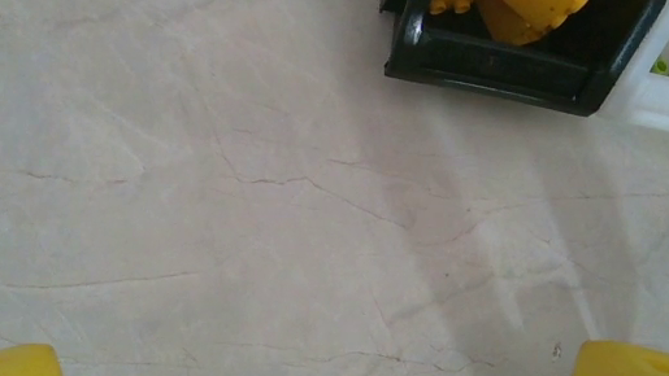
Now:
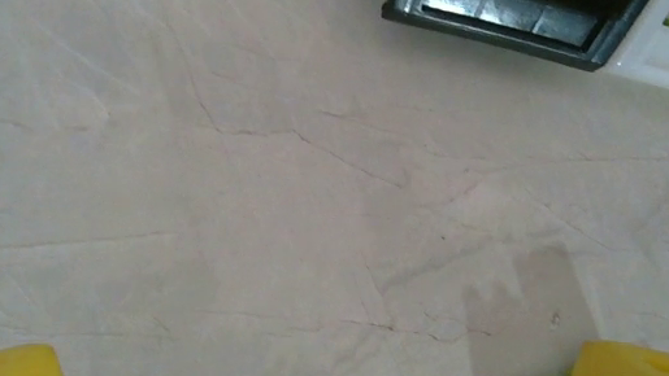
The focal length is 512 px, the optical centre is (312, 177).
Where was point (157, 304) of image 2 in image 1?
[186, 336]
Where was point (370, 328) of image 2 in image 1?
[379, 359]
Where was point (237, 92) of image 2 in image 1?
[255, 145]
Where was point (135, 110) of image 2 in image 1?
[166, 164]
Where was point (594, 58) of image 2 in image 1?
[586, 106]
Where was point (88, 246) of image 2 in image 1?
[126, 286]
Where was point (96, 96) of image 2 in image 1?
[133, 152]
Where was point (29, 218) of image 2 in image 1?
[76, 261]
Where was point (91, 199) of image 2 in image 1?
[128, 243]
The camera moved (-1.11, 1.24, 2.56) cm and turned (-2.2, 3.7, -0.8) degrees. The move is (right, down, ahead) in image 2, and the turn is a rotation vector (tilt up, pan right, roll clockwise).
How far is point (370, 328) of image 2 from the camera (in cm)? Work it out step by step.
Match in image 1: (379, 359)
Lens distortion: small
Without the rotation = (379, 359) rotated by (2.2, -3.7, 0.8) degrees = (343, 337)
Disparity in x = 343 - 370 = -27 px
Pixels from centre = 343 - 312 = 31 px
Depth = (focal length * move right - pixels from centre * move ahead) / disparity = (512 * (-1.11) - 31 * 2.56) / (-27) = (-568.32 - 79.36) / (-27) = -647.68 / (-27) = 24.0 cm
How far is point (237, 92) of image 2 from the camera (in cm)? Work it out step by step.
Match in image 1: (255, 145)
Lens distortion: small
Without the rotation = (255, 145) rotated by (2.2, -3.7, 0.8) degrees = (222, 124)
Disparity in y = 124 - 92 = 32 px
Pixels from centre = 124 - 177 = -53 px
Depth = (focal length * move down - pixels from centre * move ahead) / disparity = (512 * 1.24 - (-53) * 2.56) / 32 = (634.88 - (-135.68)) / 32 = 770.56 / 32 = 24.1 cm
